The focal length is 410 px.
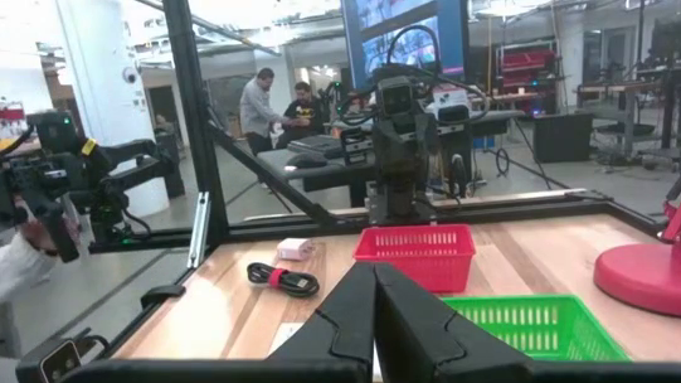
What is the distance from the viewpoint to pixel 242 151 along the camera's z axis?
2.457 ft

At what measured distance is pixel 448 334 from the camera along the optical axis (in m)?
0.07

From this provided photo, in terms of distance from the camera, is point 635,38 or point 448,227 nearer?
point 448,227

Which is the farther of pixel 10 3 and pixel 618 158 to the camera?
pixel 618 158

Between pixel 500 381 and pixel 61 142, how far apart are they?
27.46 inches

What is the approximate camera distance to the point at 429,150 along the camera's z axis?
0.58m

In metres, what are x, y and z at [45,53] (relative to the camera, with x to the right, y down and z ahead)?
(-2.305, -1.078, 3.175)

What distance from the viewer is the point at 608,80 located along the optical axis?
3.58m

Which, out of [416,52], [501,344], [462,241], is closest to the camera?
[501,344]

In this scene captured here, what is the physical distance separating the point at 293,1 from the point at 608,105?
287.9 centimetres

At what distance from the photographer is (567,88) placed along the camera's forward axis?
12.001ft

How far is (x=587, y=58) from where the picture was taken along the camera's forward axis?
358.4 cm

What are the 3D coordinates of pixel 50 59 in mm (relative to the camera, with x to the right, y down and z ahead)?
(-2280, -1035, 3194)

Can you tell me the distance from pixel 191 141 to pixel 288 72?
10.320 feet

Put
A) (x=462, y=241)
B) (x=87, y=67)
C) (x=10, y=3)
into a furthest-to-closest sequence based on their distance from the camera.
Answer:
(x=10, y=3), (x=87, y=67), (x=462, y=241)

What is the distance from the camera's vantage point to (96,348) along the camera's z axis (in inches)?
19.49

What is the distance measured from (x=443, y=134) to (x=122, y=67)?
2952 mm

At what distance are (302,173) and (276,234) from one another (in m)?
0.33

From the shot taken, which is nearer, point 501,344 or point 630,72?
point 501,344

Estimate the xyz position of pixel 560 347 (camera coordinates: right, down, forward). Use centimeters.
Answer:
(20.3, 14.4, 37.2)

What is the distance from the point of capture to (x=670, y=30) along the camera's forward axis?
3.31 meters

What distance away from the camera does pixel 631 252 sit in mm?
511

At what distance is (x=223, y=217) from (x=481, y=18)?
3.53m
